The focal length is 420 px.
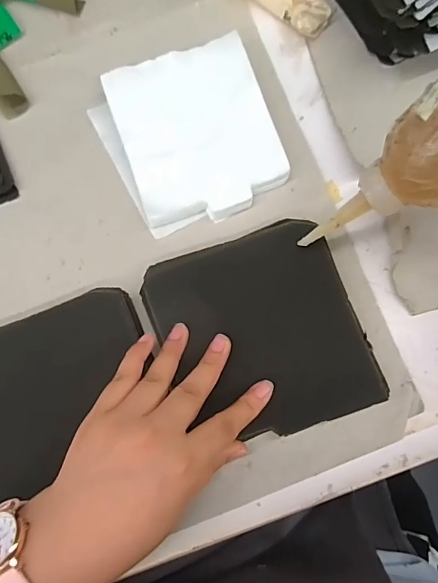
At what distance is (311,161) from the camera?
32.8cm

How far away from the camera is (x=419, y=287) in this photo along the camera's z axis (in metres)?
0.296

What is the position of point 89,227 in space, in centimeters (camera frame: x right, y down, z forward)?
(-9.4, -4.5, 32.9)

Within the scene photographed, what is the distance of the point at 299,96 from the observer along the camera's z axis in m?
0.341

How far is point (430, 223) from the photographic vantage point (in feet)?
1.000

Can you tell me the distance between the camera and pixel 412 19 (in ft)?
0.973

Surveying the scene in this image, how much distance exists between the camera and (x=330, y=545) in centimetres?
26.4

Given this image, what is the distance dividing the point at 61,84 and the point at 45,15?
0.060 metres

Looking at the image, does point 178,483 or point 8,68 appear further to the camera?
point 8,68

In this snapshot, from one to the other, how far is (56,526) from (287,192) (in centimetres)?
26.0

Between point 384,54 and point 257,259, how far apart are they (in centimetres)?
18.8

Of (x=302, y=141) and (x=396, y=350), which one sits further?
(x=302, y=141)

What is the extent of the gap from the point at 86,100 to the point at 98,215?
0.093 m

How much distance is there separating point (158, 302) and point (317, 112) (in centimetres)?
18.8

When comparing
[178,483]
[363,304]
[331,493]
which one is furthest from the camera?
[363,304]

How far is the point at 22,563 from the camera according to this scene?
204 millimetres

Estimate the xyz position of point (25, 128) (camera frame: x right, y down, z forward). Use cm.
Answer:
(-14.4, -12.0, 35.1)

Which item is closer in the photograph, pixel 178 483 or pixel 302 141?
pixel 178 483

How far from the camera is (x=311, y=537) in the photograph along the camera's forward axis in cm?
28.0

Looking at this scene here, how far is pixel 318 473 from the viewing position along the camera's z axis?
27.4cm

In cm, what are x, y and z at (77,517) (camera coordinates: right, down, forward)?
(-7.3, 11.8, 21.4)

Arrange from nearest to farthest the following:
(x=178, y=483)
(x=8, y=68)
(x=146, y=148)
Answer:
(x=178, y=483), (x=146, y=148), (x=8, y=68)

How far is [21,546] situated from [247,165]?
0.270m
